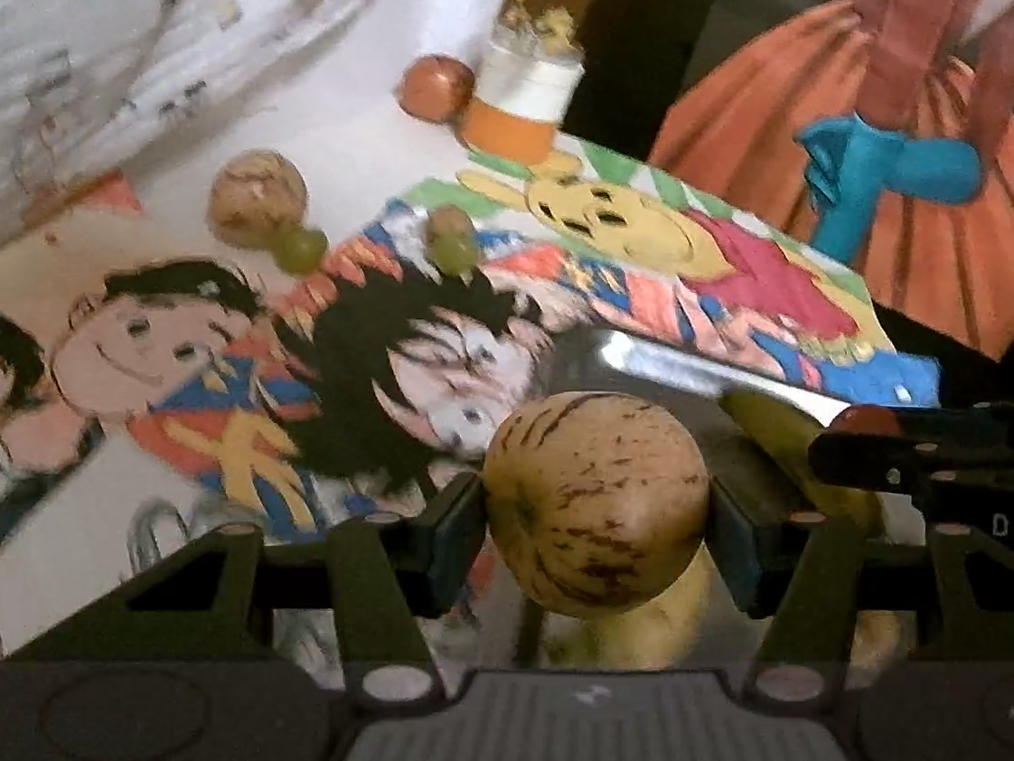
toward the small green grape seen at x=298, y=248, the camera-relative depth direction for the round striped tan fruit seen at x=595, y=484: farther
Vertical direction in the photo, the round striped tan fruit seen at x=595, y=484 to the small green grape: up.
Moving the small green grape over to the round striped tan fruit seen at x=595, y=484 requires a horizontal shift in the frame to the right.
